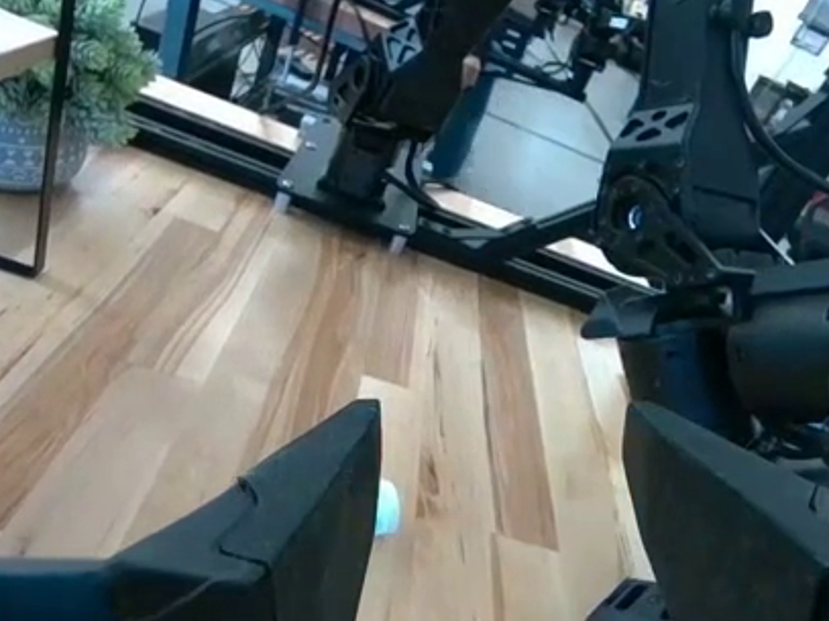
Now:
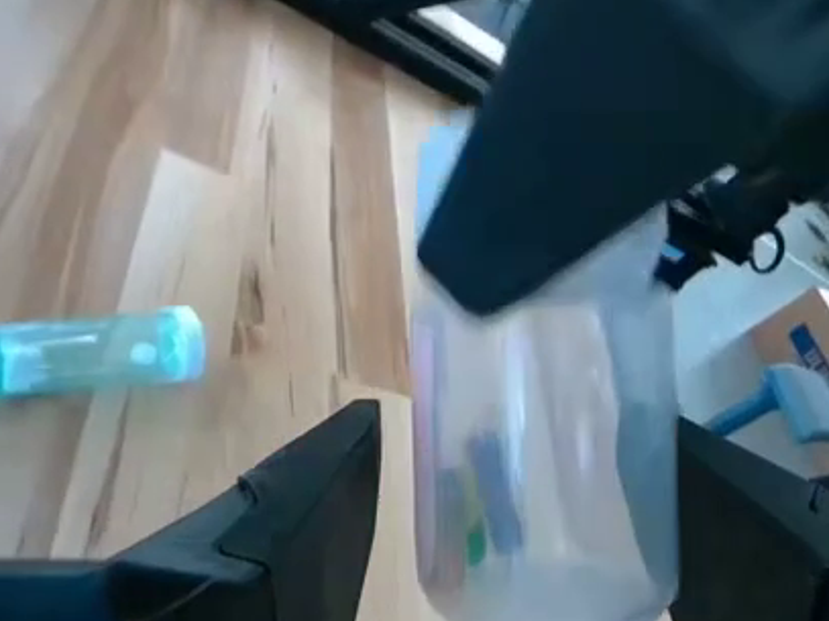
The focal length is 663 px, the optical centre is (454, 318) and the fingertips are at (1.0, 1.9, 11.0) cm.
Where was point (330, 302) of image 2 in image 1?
[488, 476]
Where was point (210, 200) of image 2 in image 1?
[395, 407]
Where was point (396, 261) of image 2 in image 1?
[538, 442]
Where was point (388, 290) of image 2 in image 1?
[533, 465]
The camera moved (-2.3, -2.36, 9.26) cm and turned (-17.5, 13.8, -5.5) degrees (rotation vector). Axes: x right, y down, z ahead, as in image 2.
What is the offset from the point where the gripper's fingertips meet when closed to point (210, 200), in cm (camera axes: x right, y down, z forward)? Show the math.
Match in image 1: (395, 407)
Lens distortion: small, but there's too little parallax to triangulate reliably
Estimated depth ≈ 31.0 cm
Right of the camera = (x − centre x) × depth / focal length = (210 − 454) × 31.0 / 663 = -11.4 cm
Down from the camera = (y − centre y) × depth / focal length = (200 − 318) × 31.0 / 663 = -5.5 cm
Offset = (right, down, depth) − fingertips = (-11.4, -5.5, 31.0) − (1.0, 1.9, 11.0) = (-12.4, -7.4, 20.0) cm
Between the fingers? no
